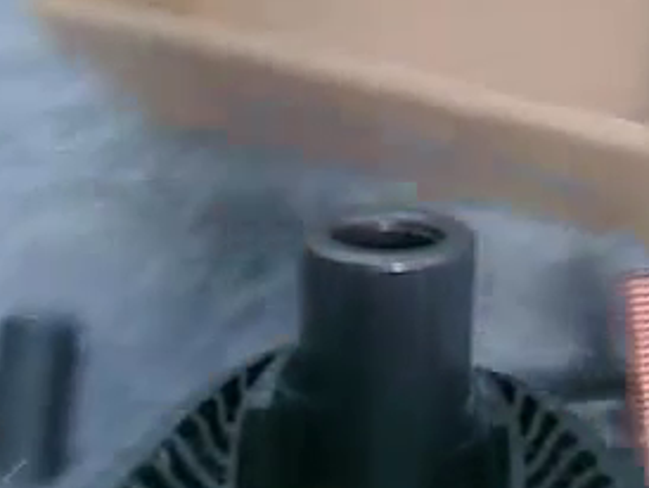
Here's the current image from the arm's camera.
### Can you tell how far the point at (541, 337) is from the camera (inches)?
approximately 9 inches

### Depth to the point at (31, 105), please. I need it in inches.
approximately 11 inches

### I'm trying to tell which is farther from the camera, the point at (29, 81) or the point at (69, 458).
the point at (29, 81)

### Could you tell me how far apart the point at (69, 458) and the point at (541, 337) really are (inches)?
approximately 4 inches

### What depth would a depth sensor at the camera report for the point at (294, 418) (inches)?
approximately 4 inches

### Range to the point at (602, 36) (inches)?
approximately 9 inches

### Distance between the point at (294, 418) and the point at (31, 105) please
I need it in inches.
approximately 8 inches

### how about the point at (339, 344), is it farther than 7 inches from the camera
Write 1 for yes and 0 for no.
0

